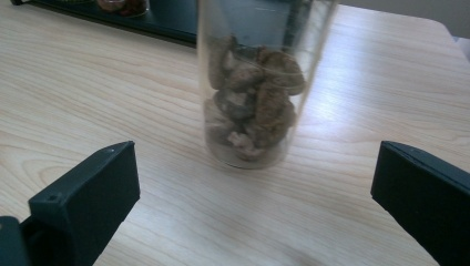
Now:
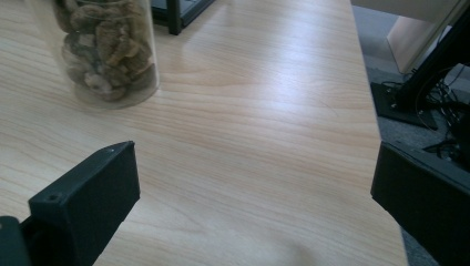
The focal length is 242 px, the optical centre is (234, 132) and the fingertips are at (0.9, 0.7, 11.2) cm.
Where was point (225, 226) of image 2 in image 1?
out of view
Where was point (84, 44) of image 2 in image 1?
[238, 104]
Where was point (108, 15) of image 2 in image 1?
[274, 77]
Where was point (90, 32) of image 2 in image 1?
[244, 91]
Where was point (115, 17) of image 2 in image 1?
[281, 79]
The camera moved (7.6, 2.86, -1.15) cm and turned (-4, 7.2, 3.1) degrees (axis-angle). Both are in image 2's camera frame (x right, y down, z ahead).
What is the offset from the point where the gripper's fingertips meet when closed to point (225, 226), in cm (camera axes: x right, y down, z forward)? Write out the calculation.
In image 1: out of view, so can't triangulate
Depth by eye ≈ 12.3 cm
Right of the camera = (x − centre x) × depth / focal length = (225 − 234) × 12.3 / 242 = -0.5 cm
Down from the camera = (y − centre y) × depth / focal length = (226 − 132) × 12.3 / 242 = 4.8 cm
Offset = (right, down, depth) − fingertips = (-0.5, 4.8, 12.3) − (0.9, 0.7, 11.2) = (-1.4, 4.1, 1.1) cm
Between the fingers? no
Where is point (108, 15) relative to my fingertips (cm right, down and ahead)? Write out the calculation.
In image 1: (274, 77)
Lens distortion: small
With the camera's turn undone = (274, 77) rotated by (4, -7.2, -3.1) degrees = (240, 58)
Shift in x = 240 − 108 = 132 px
Pixels from centre = 240 − 234 = 6 px
Depth = (focal length × move right − pixels from centre × move ahead) / shift = (242 × 7.6 − 6 × (-1.15)) / 132 = (1839.2 − (-6.9)) / 132 = 1846.1 / 132 = 14.0 cm
Right of the camera ≈ -7.4 cm
Down from the camera ≈ -6.9 cm
Offset = (right, down, depth) − fingertips = (-7.4, -6.9, 14.0) − (0.9, 0.7, 11.2) = (-8.3, -7.6, 2.8) cm
Between the fingers? no
